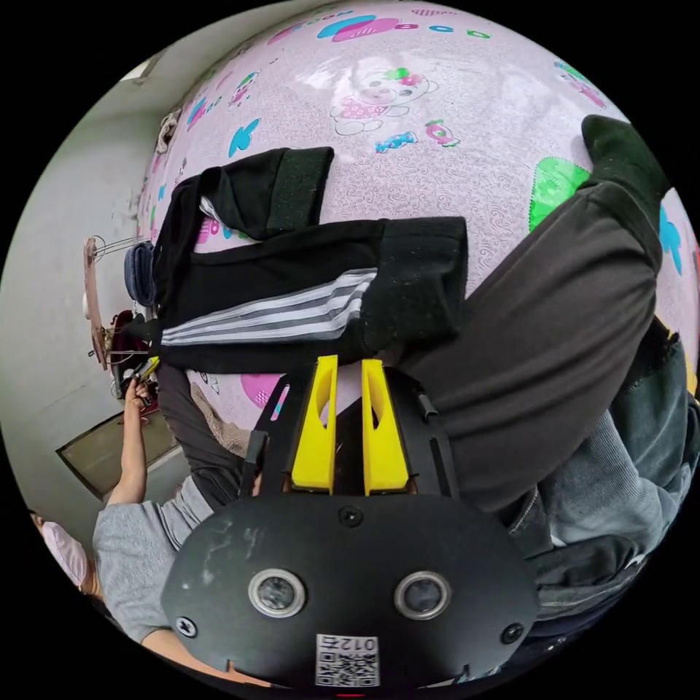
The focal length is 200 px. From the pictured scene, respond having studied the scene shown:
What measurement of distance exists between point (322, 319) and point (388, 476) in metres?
0.23

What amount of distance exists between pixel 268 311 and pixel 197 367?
41.7 cm

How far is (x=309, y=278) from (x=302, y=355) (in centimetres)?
11.2

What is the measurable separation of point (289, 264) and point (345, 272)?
0.09 m

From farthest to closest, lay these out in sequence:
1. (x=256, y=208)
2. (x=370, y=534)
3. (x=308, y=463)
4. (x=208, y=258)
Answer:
(x=208, y=258) → (x=256, y=208) → (x=308, y=463) → (x=370, y=534)

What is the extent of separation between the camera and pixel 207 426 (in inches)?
21.11

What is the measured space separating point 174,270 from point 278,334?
437mm

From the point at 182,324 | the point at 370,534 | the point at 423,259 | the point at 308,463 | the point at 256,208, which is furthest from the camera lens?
the point at 182,324

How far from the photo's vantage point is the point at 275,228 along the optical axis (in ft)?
0.77

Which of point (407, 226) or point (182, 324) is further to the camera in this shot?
point (182, 324)

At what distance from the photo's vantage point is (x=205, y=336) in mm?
449

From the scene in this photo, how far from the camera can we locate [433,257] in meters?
0.16

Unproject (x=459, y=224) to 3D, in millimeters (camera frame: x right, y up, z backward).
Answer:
(95, 115, -139)

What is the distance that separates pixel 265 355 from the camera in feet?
1.14

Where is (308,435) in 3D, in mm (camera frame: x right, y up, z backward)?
(-16, -29, -73)

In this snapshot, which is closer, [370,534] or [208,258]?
[370,534]

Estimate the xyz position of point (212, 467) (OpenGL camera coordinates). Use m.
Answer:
(-0.423, -0.336, -0.490)

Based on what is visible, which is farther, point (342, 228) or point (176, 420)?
point (176, 420)

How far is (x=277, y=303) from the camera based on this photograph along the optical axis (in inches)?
11.50

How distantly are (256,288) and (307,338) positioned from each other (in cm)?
13.3

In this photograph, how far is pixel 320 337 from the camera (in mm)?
271

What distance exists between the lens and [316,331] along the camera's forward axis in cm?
27.0

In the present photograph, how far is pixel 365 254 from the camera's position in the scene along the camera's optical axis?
20.4 centimetres
